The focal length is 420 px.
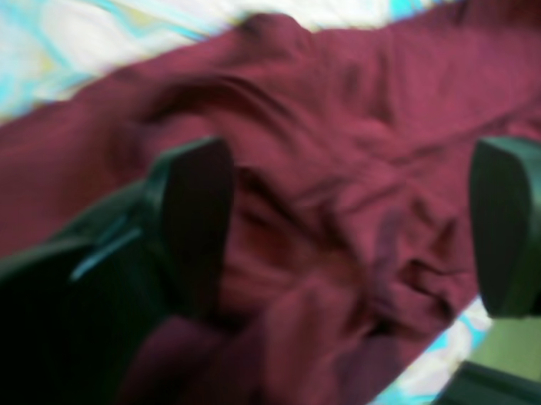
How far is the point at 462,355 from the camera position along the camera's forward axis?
224 millimetres

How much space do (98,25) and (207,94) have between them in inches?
2.35

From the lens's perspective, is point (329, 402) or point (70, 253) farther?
point (329, 402)

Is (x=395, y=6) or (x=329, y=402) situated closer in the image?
(x=329, y=402)

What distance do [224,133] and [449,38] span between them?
15.6 cm

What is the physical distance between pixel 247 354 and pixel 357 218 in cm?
8.2

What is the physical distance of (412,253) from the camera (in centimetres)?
21.4

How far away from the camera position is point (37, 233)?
188 millimetres

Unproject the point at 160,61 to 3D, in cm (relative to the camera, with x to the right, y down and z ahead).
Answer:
(-5.0, -6.7, 21.2)

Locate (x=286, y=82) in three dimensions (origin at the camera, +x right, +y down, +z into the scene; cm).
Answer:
(0.9, -6.3, 22.1)

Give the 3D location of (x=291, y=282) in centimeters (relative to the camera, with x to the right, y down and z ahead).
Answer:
(1.1, 3.8, 20.3)

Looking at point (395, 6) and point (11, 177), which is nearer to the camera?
point (11, 177)

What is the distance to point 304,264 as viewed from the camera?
0.205m

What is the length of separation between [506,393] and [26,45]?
358mm

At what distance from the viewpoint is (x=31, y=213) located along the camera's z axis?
189 millimetres

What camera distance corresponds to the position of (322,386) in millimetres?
200

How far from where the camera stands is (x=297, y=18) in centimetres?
23.7

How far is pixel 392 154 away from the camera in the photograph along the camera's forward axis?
222mm

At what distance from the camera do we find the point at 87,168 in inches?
7.59

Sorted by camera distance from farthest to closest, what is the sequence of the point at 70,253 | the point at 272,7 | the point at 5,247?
the point at 272,7 > the point at 5,247 > the point at 70,253

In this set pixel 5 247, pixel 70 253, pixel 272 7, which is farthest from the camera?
pixel 272 7

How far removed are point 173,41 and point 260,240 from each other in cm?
10.8

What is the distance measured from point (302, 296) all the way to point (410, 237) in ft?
0.213
